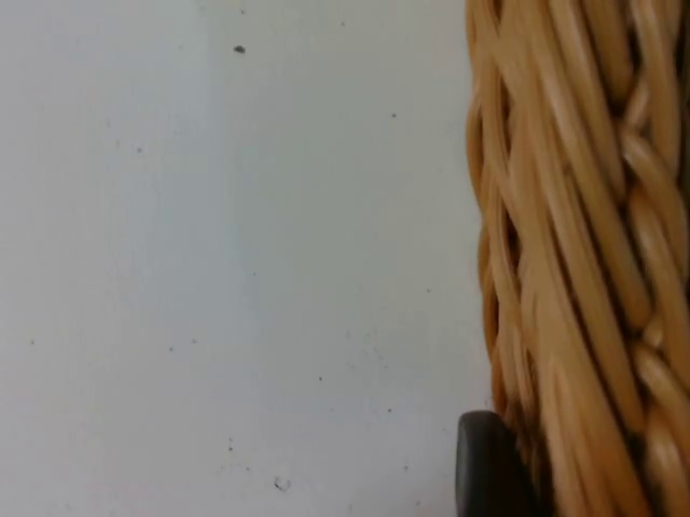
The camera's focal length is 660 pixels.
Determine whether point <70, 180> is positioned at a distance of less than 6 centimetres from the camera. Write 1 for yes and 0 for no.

0

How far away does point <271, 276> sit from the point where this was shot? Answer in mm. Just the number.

125

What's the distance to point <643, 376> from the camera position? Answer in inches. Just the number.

3.5

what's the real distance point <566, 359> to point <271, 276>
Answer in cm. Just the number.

5.8

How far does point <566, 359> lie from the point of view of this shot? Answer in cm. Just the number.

9.0

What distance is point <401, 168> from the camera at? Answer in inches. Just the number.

4.9

